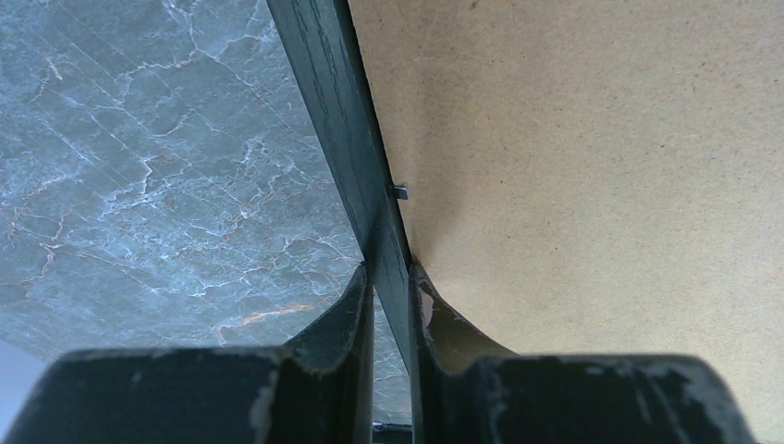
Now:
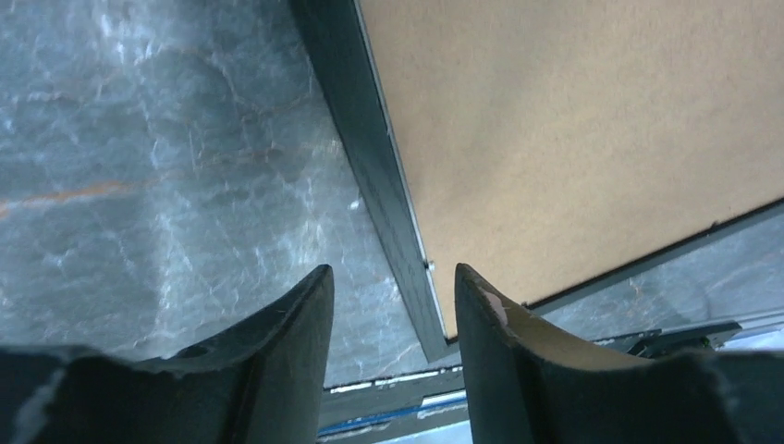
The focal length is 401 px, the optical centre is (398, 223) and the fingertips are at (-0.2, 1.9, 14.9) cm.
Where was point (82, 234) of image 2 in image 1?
[299, 326]
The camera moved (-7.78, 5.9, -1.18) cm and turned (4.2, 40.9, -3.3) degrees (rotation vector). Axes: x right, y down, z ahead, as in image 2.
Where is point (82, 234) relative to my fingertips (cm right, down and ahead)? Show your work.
Match in image 1: (299, 326)
Lens distortion: small
Without the rotation = (299, 326) rotated by (-4.2, -40.9, 3.3) degrees = (-199, 423)
Shift in x = -199 - 82 = -281 px
Pixels from centre = -199 - 398 = -597 px
Depth = (focal length * move right - pixels from centre * move ahead) / shift = (401 * (-7.78) - (-597) * (-1.18)) / (-281) = (-3119.78 - 704.46) / (-281) = -3824.24 / (-281) = 13.6 cm
Right of the camera ~ -10.9 cm
Down from the camera ~ 0.4 cm
From the fingertips = (right, down, depth) - fingertips = (-10.9, 0.4, 13.6) - (-0.2, 1.9, 14.9) = (-10.7, -1.5, -1.3) cm
Between the fingers? no
